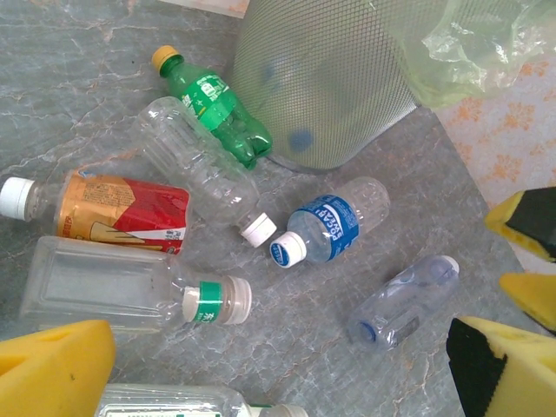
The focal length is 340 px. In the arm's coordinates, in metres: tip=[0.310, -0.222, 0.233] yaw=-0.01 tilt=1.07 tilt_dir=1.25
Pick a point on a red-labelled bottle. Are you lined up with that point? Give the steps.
Red-labelled bottle: pixel (114, 213)
Going straight down, the gripper lands at: (143, 383)
Error right in the picture ≈ -0.051 m
Error up in the picture ≈ 0.107 m
Picture right, in the arm's axes = (cos(yaw), sin(yaw)) = (cos(-0.01), sin(-0.01)) = (1.000, -0.010)
Picture up, in the arm's axes = (-sin(yaw), cos(yaw)) = (0.010, 1.000)
Move = error right · picture right + error up · picture up = -0.051 · (1.000, -0.010) + 0.107 · (0.010, 1.000) = (-0.050, 0.108) m
Target = tip + move = (0.310, -0.222) + (-0.050, 0.108) = (0.260, -0.114) m
Length of the move = √((-0.050)² + 0.108²) = 0.119 m
Lined up (within 0.02 m)? 0.119 ≥ 0.02, so no
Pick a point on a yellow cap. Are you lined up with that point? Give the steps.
Yellow cap: pixel (163, 57)
Going straight down, the gripper lands at: (143, 383)
Error right in the picture ≈ -0.045 m, after correcting for the viewing angle (in raw pixels, the point is right of the landing spot)
Error up in the picture ≈ 0.309 m
Picture right, in the arm's axes = (cos(yaw), sin(yaw)) = (cos(-0.01), sin(-0.01)) = (1.000, -0.010)
Picture up, in the arm's axes = (-sin(yaw), cos(yaw)) = (0.010, 1.000)
Move = error right · picture right + error up · picture up = -0.045 · (1.000, -0.010) + 0.309 · (0.010, 1.000) = (-0.042, 0.309) m
Target = tip + move = (0.310, -0.222) + (-0.042, 0.309) = (0.268, 0.087) m
Length of the move = √((-0.042)² + 0.309²) = 0.312 m
Lined up (within 0.02 m)? 0.312 ≥ 0.02, so no
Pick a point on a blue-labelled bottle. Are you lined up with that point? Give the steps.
Blue-labelled bottle: pixel (334, 221)
Going straight down, the gripper lands at: (143, 383)
Error right in the picture ≈ 0.145 m
Error up in the picture ≈ 0.144 m
Picture right, in the arm's axes = (cos(yaw), sin(yaw)) = (cos(-0.01), sin(-0.01)) = (1.000, -0.010)
Picture up, in the arm's axes = (-sin(yaw), cos(yaw)) = (0.010, 1.000)
Move = error right · picture right + error up · picture up = 0.145 · (1.000, -0.010) + 0.144 · (0.010, 1.000) = (0.146, 0.143) m
Target = tip + move = (0.310, -0.222) + (0.146, 0.143) = (0.456, -0.079) m
Length of the move = √(0.146² + 0.143²) = 0.204 m
Lined up (within 0.02 m)? 0.204 ≥ 0.02, so no
